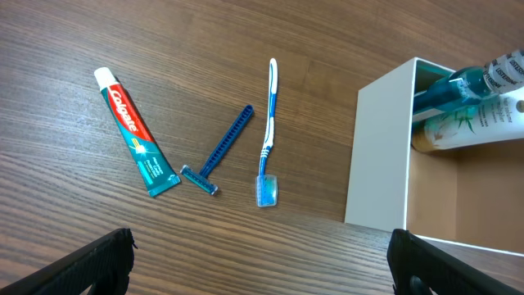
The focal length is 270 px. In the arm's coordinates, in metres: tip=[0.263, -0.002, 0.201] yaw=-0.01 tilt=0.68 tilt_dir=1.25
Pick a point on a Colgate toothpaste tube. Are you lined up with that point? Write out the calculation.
Colgate toothpaste tube: pixel (160, 177)
Where the gripper would land if it went straight down: (214, 211)
Offset right in the picture ≈ -0.059 m
Offset up in the picture ≈ 0.035 m
Picture right, in the arm's axes = (cos(yaw), sin(yaw)) = (cos(-0.01), sin(-0.01)) = (1.000, -0.010)
Picture up, in the arm's axes = (-sin(yaw), cos(yaw)) = (0.010, 1.000)
Move = offset right * picture right + offset up * picture up = -0.059 * (1.000, -0.010) + 0.035 * (0.010, 1.000) = (-0.059, 0.036) m
Goal = tip + move = (0.263, -0.002) + (-0.059, 0.036) = (0.204, 0.034) m
Length of the move = sqrt((-0.059)^2 + 0.036^2) = 0.069 m
Lined up (within 0.02 m)? 0.069 >= 0.02, so no
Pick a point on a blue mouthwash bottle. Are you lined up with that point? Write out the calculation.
Blue mouthwash bottle: pixel (477, 83)
Where the gripper would land if it went straight down: (214, 211)
Offset right in the picture ≈ 0.224 m
Offset up in the picture ≈ 0.121 m
Picture right, in the arm's axes = (cos(yaw), sin(yaw)) = (cos(-0.01), sin(-0.01)) = (1.000, -0.010)
Picture up, in the arm's axes = (-sin(yaw), cos(yaw)) = (0.010, 1.000)
Move = offset right * picture right + offset up * picture up = 0.224 * (1.000, -0.010) + 0.121 * (0.010, 1.000) = (0.225, 0.119) m
Goal = tip + move = (0.263, -0.002) + (0.225, 0.119) = (0.488, 0.117) m
Length of the move = sqrt(0.225^2 + 0.119^2) = 0.255 m
Lined up (within 0.02 m)? 0.255 >= 0.02, so no
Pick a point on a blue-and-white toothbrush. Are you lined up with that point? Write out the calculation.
Blue-and-white toothbrush: pixel (266, 180)
Where the gripper would land if it went straight down: (214, 211)
Offset right in the picture ≈ 0.059 m
Offset up in the picture ≈ 0.036 m
Picture right, in the arm's axes = (cos(yaw), sin(yaw)) = (cos(-0.01), sin(-0.01)) = (1.000, -0.010)
Picture up, in the arm's axes = (-sin(yaw), cos(yaw)) = (0.010, 1.000)
Move = offset right * picture right + offset up * picture up = 0.059 * (1.000, -0.010) + 0.036 * (0.010, 1.000) = (0.059, 0.035) m
Goal = tip + move = (0.263, -0.002) + (0.059, 0.035) = (0.322, 0.033) m
Length of the move = sqrt(0.059^2 + 0.035^2) = 0.069 m
Lined up (within 0.02 m)? 0.069 >= 0.02, so no
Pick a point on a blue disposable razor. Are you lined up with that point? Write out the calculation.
Blue disposable razor: pixel (199, 179)
Where the gripper would land if it went straight down: (214, 211)
Offset right in the picture ≈ -0.018 m
Offset up in the picture ≈ 0.035 m
Picture right, in the arm's axes = (cos(yaw), sin(yaw)) = (cos(-0.01), sin(-0.01)) = (1.000, -0.010)
Picture up, in the arm's axes = (-sin(yaw), cos(yaw)) = (0.010, 1.000)
Move = offset right * picture right + offset up * picture up = -0.018 * (1.000, -0.010) + 0.035 * (0.010, 1.000) = (-0.018, 0.035) m
Goal = tip + move = (0.263, -0.002) + (-0.018, 0.035) = (0.245, 0.033) m
Length of the move = sqrt((-0.018)^2 + 0.035^2) = 0.039 m
Lined up (within 0.02 m)? 0.039 >= 0.02, so no
